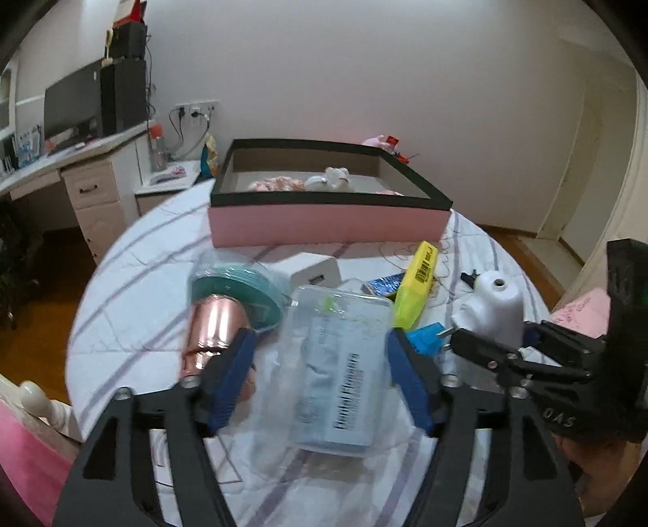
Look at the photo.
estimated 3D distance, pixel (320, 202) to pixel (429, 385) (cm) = 20
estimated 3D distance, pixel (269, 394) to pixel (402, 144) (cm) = 161
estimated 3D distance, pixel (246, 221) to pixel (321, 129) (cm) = 126
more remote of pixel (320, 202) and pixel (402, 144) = pixel (402, 144)
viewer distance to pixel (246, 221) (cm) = 23
